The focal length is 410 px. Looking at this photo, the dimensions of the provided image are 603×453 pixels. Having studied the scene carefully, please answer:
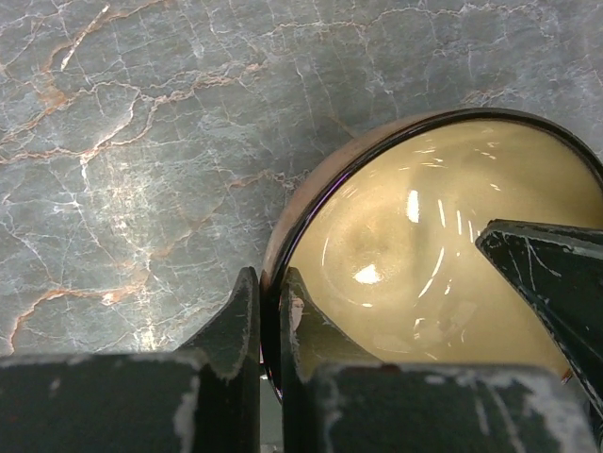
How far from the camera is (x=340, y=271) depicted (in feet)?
0.601

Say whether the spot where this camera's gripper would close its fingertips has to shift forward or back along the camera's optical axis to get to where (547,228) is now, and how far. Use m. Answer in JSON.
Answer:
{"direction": "back", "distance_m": 0.024}

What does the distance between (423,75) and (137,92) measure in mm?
130

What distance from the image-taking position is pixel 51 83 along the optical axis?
167 mm

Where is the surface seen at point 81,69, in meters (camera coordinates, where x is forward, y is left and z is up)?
(0.168, 0.094, 0.067)

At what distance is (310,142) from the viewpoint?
189mm

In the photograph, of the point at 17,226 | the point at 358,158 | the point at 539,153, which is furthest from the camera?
the point at 17,226

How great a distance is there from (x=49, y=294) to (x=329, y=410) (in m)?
0.193

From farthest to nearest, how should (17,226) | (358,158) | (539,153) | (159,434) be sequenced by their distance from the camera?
1. (17,226)
2. (539,153)
3. (358,158)
4. (159,434)

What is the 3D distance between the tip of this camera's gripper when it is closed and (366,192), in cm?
5.6

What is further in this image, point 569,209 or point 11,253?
point 11,253

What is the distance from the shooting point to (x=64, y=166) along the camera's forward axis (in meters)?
0.174

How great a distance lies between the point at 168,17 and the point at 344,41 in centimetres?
7.7

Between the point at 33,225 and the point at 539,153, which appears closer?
the point at 539,153

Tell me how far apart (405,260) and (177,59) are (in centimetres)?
13.4

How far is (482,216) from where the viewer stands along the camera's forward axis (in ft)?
0.556

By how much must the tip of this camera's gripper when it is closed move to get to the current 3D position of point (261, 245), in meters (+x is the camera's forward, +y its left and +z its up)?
(0.045, 0.009, 0.010)

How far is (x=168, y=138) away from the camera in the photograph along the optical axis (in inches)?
7.03

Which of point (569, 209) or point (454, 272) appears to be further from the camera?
point (454, 272)

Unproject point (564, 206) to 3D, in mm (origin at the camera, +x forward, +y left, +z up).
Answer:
(151, -94, 7)

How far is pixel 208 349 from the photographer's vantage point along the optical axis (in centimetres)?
7.7

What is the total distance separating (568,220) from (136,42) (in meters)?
0.185

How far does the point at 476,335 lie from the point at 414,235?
0.049 meters

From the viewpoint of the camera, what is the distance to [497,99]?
0.199 meters

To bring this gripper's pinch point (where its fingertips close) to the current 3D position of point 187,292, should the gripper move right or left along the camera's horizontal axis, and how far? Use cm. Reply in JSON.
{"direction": "left", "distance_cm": 4.4}

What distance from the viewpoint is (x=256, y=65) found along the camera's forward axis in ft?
0.587

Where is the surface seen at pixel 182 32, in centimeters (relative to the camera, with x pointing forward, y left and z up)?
(17.2, 5.1, 8.3)
